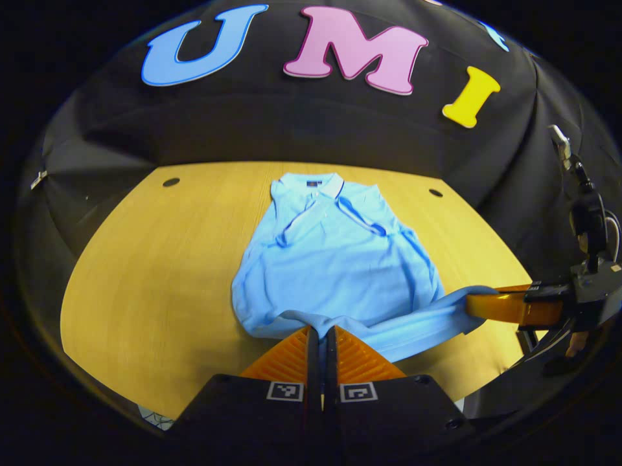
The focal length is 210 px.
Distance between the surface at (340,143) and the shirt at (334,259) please I get 43.2 cm.
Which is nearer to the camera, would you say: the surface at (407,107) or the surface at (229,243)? The closer one is the surface at (229,243).
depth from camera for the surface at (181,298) I'd say 24.2 cm.
